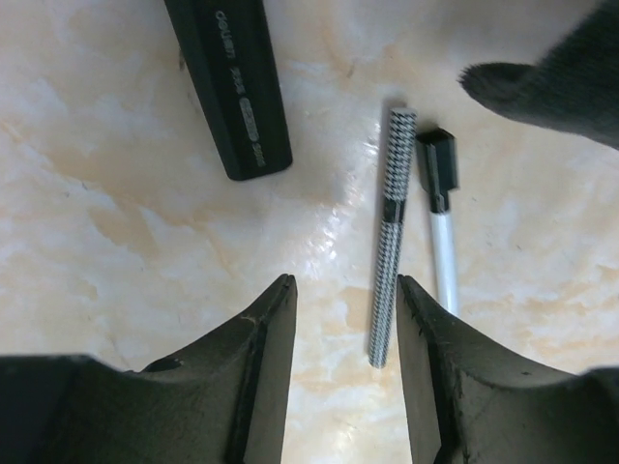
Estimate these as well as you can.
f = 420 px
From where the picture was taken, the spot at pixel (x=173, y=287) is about 17.6cm away.
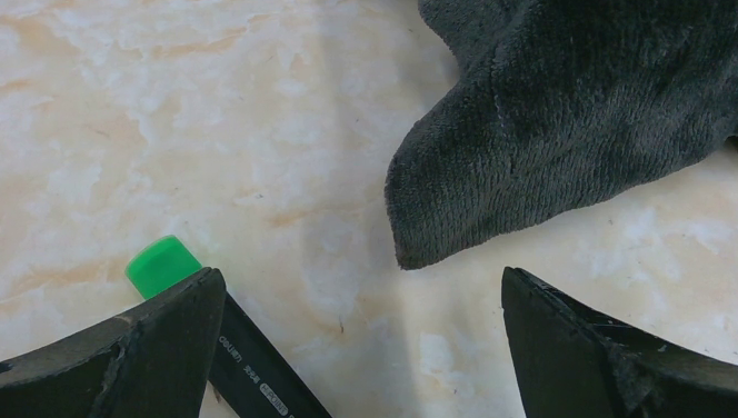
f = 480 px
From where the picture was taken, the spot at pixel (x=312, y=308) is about 20.7cm away.
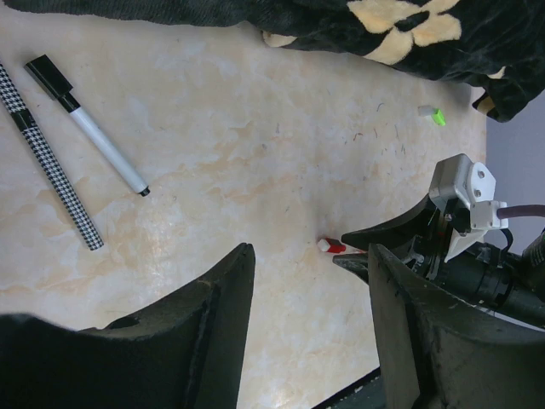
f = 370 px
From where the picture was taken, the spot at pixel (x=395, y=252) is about 32.4cm away.
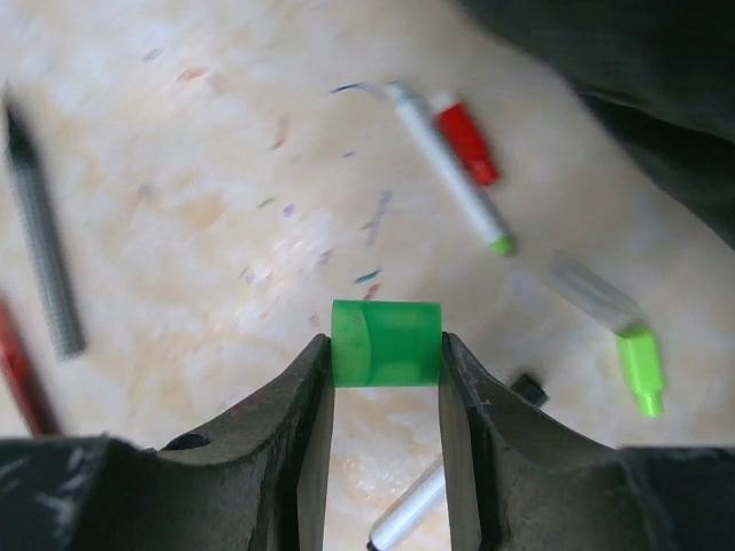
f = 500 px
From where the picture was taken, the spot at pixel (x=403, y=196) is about 21.2cm away.
